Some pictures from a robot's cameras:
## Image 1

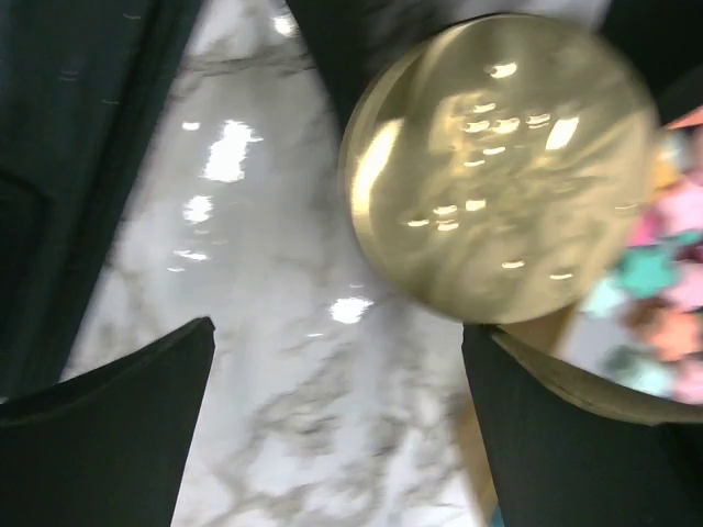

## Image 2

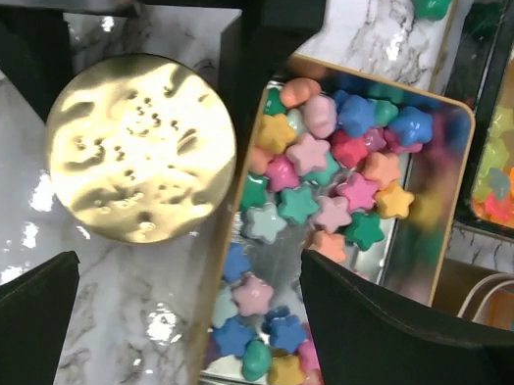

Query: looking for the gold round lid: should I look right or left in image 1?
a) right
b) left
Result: a
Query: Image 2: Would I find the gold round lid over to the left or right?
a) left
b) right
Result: a
